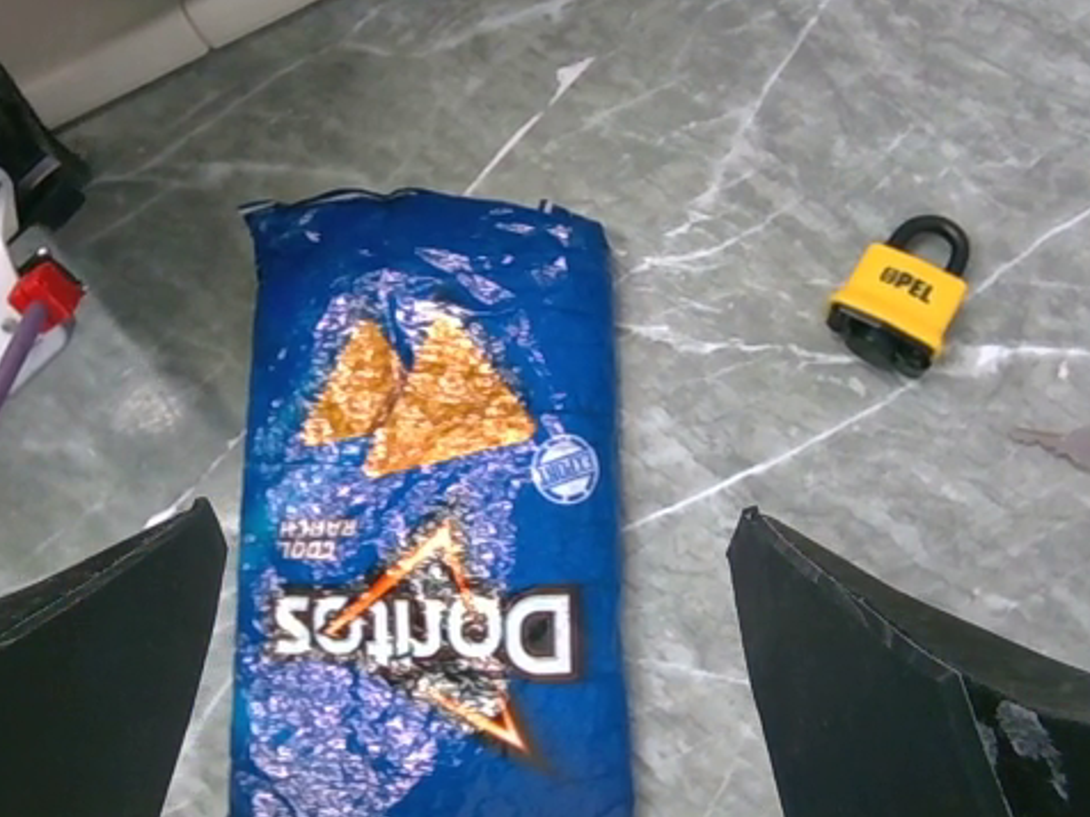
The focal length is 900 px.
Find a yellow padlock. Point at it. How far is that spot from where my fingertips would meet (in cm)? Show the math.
Where the fingertips would meet: pixel (472, 534), depth ≈ 14.9 cm
Yellow padlock: pixel (901, 296), depth ≈ 37.1 cm
Ahead = object depth − fingertip depth = 37.1 − 14.9 = 22.2 cm
Right of the fingertips ≈ 16.9 cm
Down from the fingertips ≈ -7.1 cm
Total distance = √(ahead² + right² + down²) = √(22.2² + 16.9² + (-7.1)²) = 28.8 cm
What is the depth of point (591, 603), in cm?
37.0
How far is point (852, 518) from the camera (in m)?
0.385
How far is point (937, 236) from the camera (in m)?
0.397
